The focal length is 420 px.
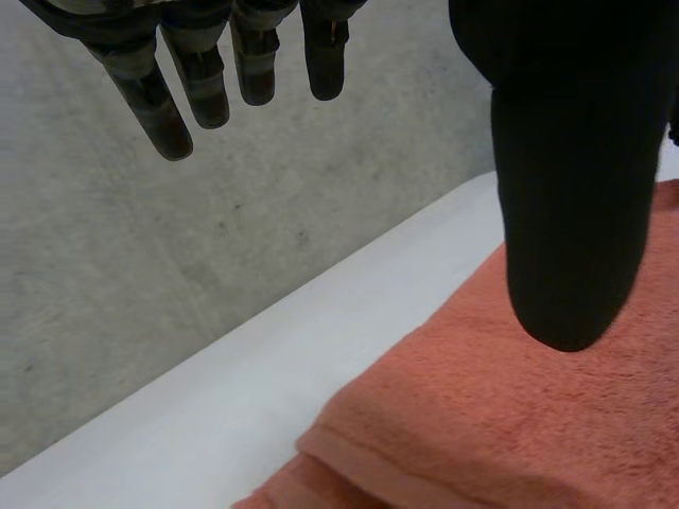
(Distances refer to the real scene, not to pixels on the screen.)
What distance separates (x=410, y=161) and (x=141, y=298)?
560 mm

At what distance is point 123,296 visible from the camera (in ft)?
1.899

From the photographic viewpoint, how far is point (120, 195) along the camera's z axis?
583mm

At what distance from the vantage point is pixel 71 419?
540 millimetres

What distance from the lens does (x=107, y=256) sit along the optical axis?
1.874ft

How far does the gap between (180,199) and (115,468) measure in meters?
0.367

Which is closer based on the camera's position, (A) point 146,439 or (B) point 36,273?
(A) point 146,439

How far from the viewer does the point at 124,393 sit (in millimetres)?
571

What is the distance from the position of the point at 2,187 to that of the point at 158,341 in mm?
277

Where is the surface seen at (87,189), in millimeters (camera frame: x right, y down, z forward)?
(-345, -94, 563)

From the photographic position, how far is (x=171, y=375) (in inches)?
22.77

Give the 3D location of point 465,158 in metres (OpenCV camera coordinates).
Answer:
(0.279, -0.223, 0.930)

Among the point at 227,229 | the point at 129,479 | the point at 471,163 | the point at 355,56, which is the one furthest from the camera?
the point at 471,163

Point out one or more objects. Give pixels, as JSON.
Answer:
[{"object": "cloth", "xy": [509, 425]}]

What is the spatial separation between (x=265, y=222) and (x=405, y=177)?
1.035 ft

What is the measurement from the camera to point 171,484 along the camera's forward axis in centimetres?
33.6

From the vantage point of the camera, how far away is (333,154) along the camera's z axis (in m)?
0.761

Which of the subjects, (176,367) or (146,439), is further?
(176,367)
